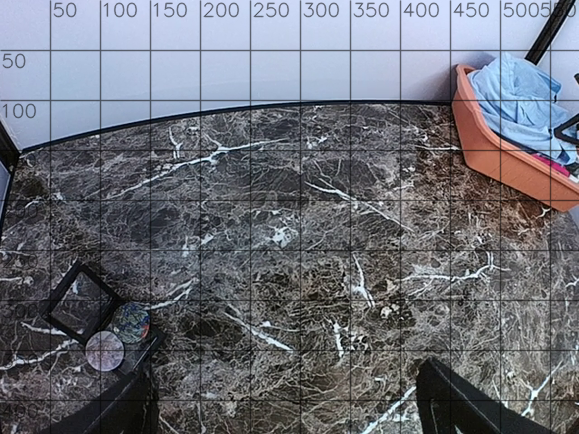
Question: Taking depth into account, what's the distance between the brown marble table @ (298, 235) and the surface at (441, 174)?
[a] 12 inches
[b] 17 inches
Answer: [a] 12 inches

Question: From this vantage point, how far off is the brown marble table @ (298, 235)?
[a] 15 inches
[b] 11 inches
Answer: [a] 15 inches

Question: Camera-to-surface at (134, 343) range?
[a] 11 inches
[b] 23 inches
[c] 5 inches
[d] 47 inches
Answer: [a] 11 inches

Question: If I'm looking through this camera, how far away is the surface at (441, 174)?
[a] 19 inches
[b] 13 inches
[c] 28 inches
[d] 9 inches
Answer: [a] 19 inches

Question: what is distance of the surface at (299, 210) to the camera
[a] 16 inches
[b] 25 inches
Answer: [a] 16 inches

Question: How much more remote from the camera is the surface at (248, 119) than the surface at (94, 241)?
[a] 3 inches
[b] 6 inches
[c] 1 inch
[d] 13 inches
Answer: [b] 6 inches

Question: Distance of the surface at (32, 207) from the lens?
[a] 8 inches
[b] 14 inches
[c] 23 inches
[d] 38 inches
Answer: [b] 14 inches

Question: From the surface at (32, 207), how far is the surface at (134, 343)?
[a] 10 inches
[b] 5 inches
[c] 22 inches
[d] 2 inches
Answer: [a] 10 inches

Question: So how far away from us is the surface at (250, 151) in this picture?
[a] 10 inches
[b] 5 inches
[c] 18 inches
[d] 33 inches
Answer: [c] 18 inches

